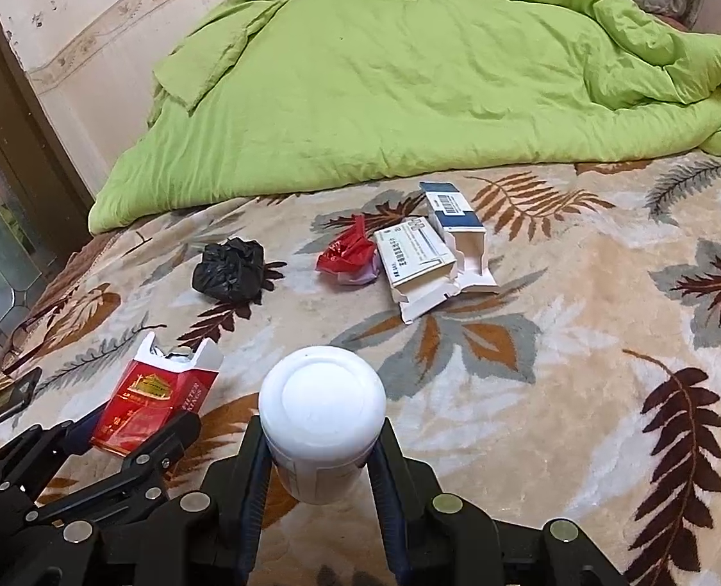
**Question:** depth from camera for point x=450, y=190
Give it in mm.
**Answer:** 366 mm

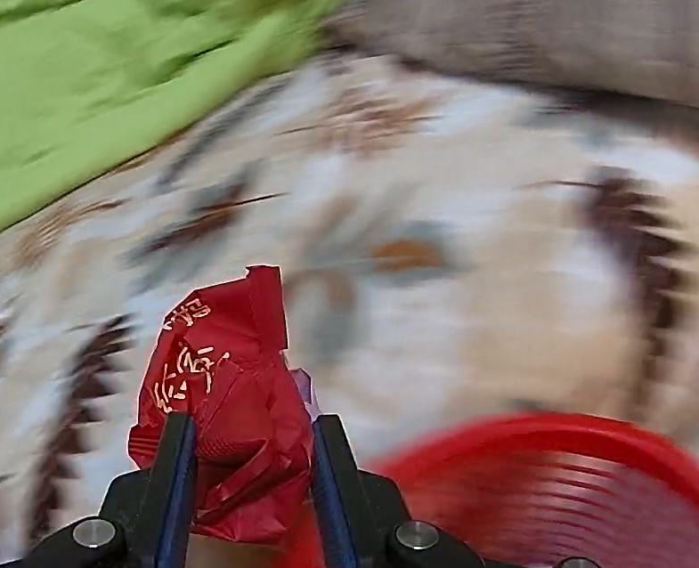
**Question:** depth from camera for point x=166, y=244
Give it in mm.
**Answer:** 450 mm

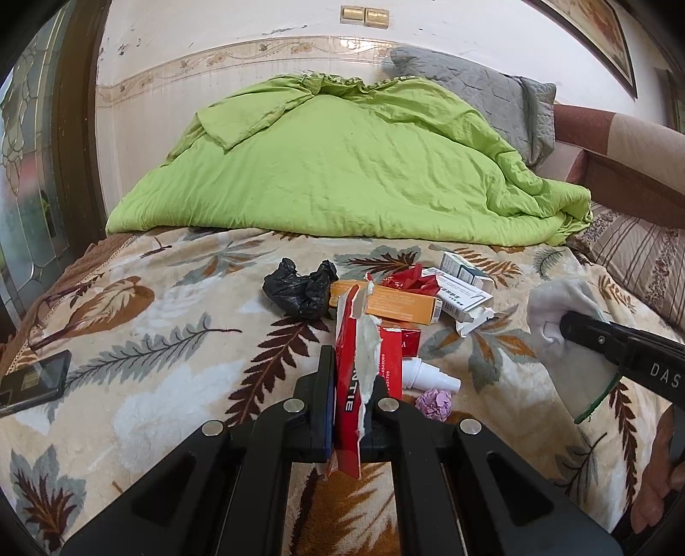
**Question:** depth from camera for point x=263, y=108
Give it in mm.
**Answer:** 490 mm

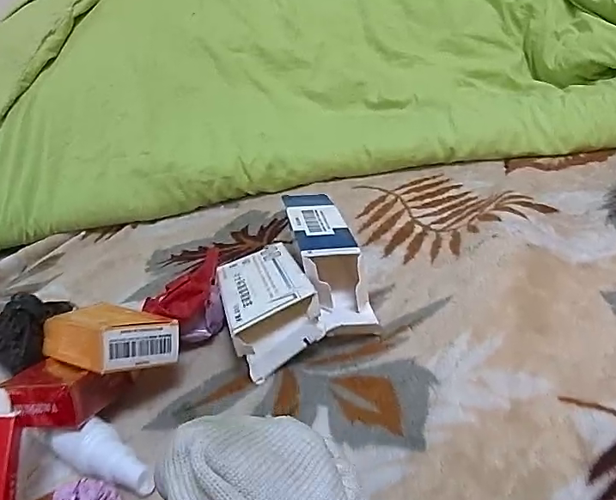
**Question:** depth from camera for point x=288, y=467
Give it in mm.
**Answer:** 102 mm

